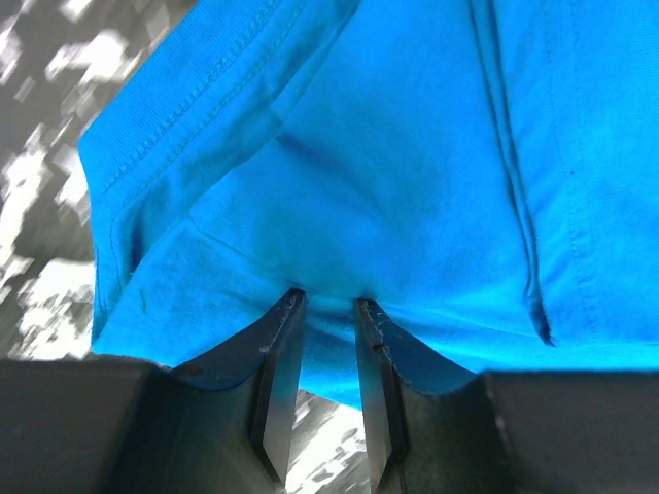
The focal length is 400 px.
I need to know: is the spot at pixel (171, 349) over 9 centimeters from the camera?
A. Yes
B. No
A
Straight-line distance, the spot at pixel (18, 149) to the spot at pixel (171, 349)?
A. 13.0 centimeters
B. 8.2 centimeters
B
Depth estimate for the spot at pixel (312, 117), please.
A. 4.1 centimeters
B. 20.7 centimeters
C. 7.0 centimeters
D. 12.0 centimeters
D
